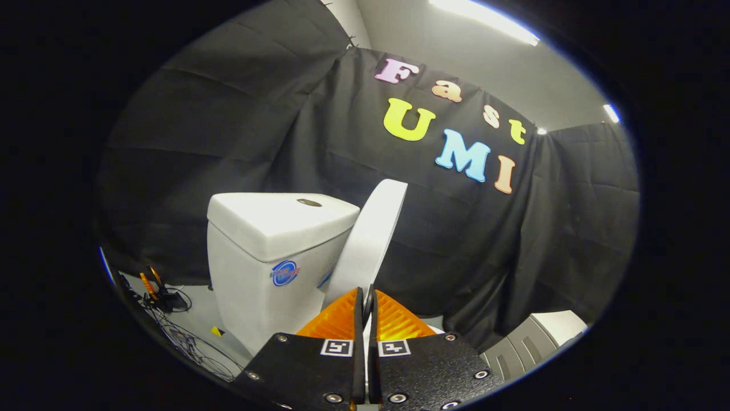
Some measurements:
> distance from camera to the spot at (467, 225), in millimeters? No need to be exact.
Around 1037 millimeters.
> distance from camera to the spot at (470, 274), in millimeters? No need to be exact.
Around 1057 millimeters.
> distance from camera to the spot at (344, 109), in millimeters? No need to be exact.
Around 970 millimeters.
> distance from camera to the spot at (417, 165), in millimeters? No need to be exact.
Around 1037 millimeters.
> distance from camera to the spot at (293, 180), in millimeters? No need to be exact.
Around 949 millimeters.
